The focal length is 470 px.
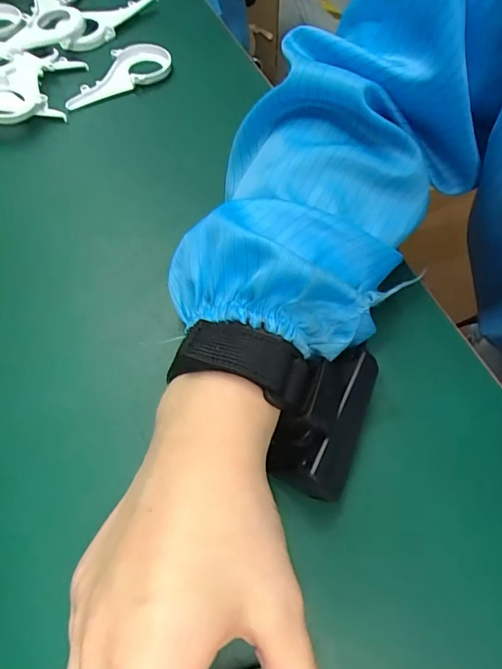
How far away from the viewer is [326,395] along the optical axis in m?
0.205

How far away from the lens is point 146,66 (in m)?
0.392

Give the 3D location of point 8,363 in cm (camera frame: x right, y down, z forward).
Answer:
(-26.0, 3.1, 50.1)

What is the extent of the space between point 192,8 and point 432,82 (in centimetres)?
31.5

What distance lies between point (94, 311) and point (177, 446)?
1.221 feet

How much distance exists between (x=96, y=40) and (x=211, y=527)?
413 millimetres

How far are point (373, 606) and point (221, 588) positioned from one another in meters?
0.099

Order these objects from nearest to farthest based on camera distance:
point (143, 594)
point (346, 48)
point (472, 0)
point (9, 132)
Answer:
point (143, 594) → point (472, 0) → point (346, 48) → point (9, 132)

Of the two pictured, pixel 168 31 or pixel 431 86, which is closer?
pixel 431 86

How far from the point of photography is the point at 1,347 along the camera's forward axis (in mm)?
495

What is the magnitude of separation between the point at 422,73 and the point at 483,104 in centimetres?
4.1

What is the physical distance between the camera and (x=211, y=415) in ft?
0.606

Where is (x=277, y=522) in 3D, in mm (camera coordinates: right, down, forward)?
(10, 72, 179)

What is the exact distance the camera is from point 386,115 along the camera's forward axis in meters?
0.233

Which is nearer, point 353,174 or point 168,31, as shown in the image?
point 353,174

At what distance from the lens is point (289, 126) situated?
0.829 ft

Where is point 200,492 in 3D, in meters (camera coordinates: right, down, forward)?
(-0.018, 0.057, 0.169)

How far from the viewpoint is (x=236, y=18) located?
2.858 ft

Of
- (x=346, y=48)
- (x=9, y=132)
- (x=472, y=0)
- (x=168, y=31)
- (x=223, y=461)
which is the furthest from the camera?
(x=168, y=31)

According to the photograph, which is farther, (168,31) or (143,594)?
(168,31)

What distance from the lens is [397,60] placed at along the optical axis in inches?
8.75

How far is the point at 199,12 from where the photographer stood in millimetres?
423

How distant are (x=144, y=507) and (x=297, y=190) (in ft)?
0.522
